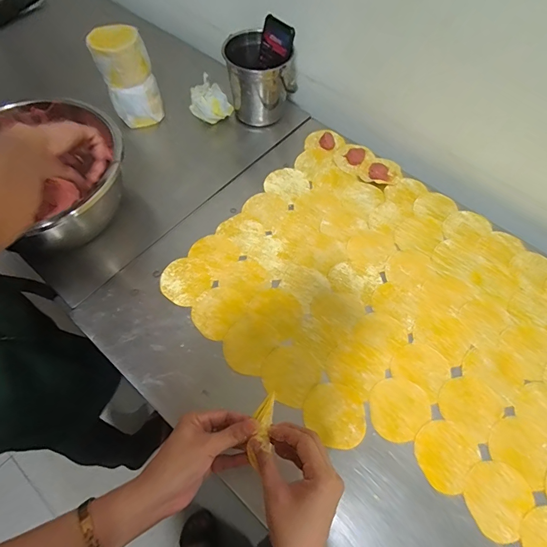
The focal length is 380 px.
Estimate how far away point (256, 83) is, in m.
0.722
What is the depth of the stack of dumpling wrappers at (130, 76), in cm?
77.7
